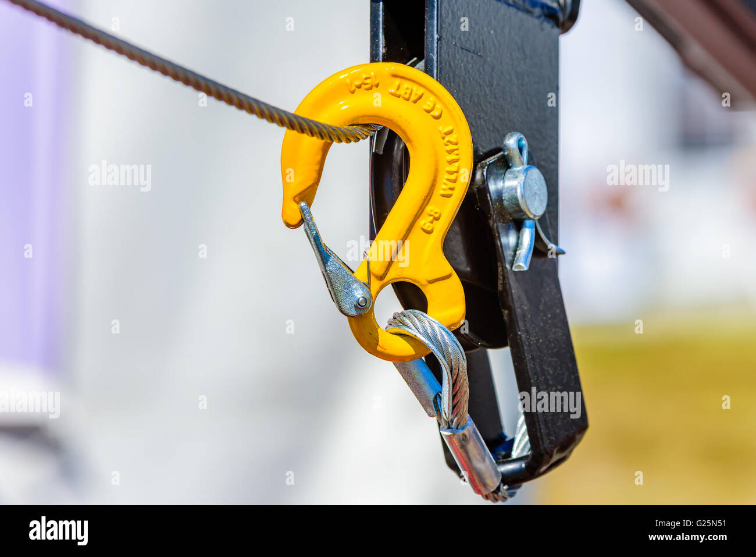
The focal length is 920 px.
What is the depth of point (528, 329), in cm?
36.7
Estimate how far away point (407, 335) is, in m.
0.324
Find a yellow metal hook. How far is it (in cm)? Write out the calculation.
Location: (417, 194)
Opposite edges: (372, 65), (420, 355)
Apparent size = sqrt((420 - 372)^2 + (355 - 65)^2) = 294 px
True size: about 10.3 cm
Distance from the camera = focal length * true size / apparent size = 920 * 10.3 / 294 = 32.2 cm
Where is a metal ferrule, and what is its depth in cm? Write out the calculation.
Location: (473, 457)
Opposite edges: (456, 429), (492, 490)
Apparent size = sqrt((492 - 456)^2 + (490 - 429)^2) = 71 px
True size: about 2.7 cm
Distance from the camera = focal length * true size / apparent size = 920 * 2.7 / 71 = 35.0 cm
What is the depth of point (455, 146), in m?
0.325
